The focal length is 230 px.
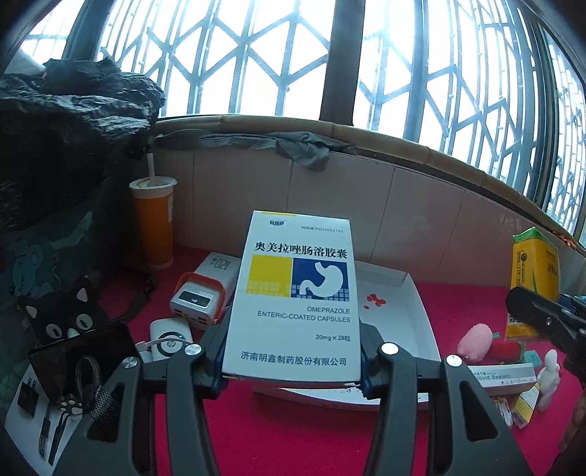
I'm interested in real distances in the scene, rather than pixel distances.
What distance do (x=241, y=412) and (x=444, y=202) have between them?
52.6 cm

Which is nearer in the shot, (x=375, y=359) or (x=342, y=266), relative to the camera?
(x=375, y=359)

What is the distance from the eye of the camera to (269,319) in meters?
0.079

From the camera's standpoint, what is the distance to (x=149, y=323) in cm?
27.6

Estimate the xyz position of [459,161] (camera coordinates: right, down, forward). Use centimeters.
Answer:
(40.0, -20.3, 39.4)

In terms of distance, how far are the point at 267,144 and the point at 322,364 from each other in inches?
14.95

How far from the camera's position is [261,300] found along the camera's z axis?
84mm

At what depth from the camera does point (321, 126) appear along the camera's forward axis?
14.91 inches

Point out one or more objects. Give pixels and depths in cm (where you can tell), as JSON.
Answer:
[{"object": "red cloth", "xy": [293, 439], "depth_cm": 17.8}, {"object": "white omeprazole medicine box", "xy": [295, 293], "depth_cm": 8.6}, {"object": "orange drink cup", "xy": [154, 219], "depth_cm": 33.7}, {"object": "white tray", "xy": [421, 311], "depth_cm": 34.1}, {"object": "black cat pouch", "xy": [62, 314]}]

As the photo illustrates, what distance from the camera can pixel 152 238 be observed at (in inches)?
14.03

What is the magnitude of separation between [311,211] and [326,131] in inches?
6.27

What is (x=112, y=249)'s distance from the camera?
350 mm

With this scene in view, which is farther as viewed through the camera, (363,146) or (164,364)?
(363,146)

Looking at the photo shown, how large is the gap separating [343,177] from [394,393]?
394mm

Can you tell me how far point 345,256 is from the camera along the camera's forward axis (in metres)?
0.098

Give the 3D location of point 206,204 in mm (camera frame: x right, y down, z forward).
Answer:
(-173, -86, 433)

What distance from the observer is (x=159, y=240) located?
36.4 centimetres

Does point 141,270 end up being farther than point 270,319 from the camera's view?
Yes
